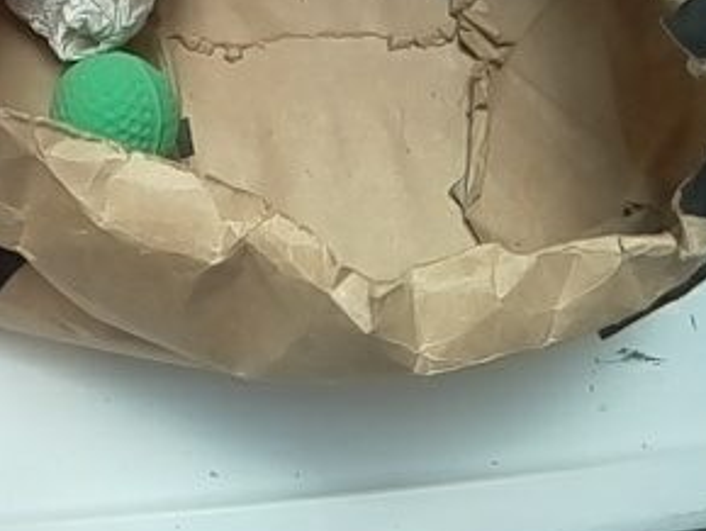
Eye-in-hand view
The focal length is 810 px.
Query: Estimate the distance from the camera to the white tray at (293, 471).
Result: 27.8 cm
Query: What is the distance between the camera and the ball at (113, 98)?
Result: 24.8 cm
Query: Please tell me the depth of the spot at pixel (1, 81) as seen from the camera.
Result: 28.6 cm
Query: What depth does the camera see the spot at pixel (385, 130) at?
Result: 30.1 cm
Query: i need the depth for the spot at pixel (648, 66)
Result: 29.5 cm
Query: In this picture, how far from the camera is the spot at pixel (74, 152)?
Result: 18.3 cm
Query: What distance is the spot at pixel (349, 81) from the camera at?
Result: 30.3 cm
Query: Estimate the distance from the camera to the spot at pixel (417, 110).
Result: 30.4 cm
